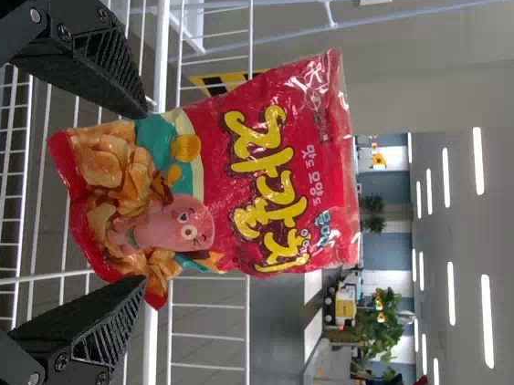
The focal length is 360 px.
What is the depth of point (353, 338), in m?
7.724
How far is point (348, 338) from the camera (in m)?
7.744
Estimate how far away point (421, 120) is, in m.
1.843
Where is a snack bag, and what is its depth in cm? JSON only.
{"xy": [231, 181], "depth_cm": 23.7}
